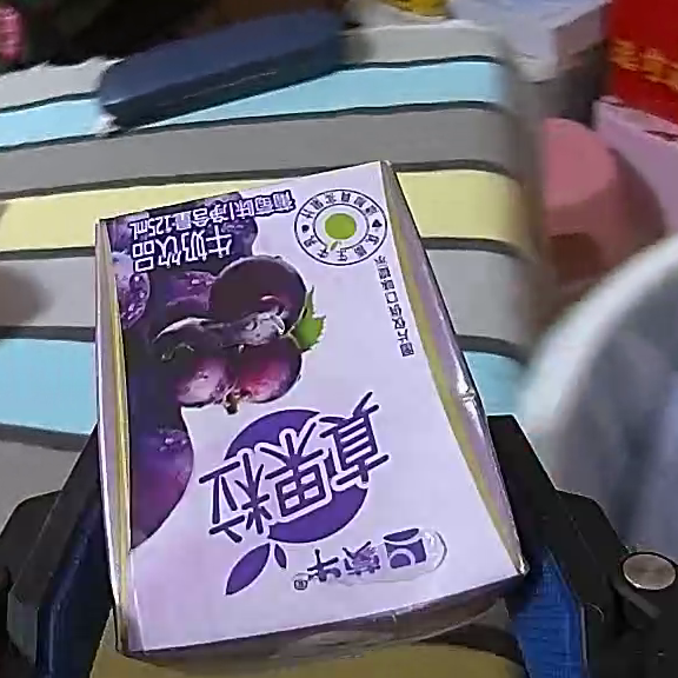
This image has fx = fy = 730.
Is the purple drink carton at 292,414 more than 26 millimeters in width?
Yes
